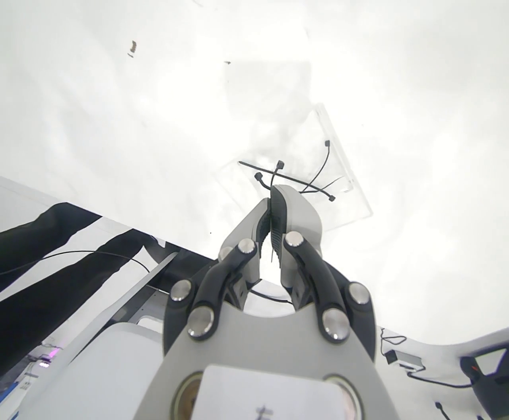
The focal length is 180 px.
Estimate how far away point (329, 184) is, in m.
0.17
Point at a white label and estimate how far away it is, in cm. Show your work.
Pixel: (230, 393)
Opposite edges: (198, 392), (341, 392)
Size in the image = 341 - 198 = 143 px
True size ≈ 3.4 cm
Distance = focal length · true size / size in the image = 180 · 3.4 / 143 = 4.3 cm
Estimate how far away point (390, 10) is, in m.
0.11
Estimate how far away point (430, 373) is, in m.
1.62
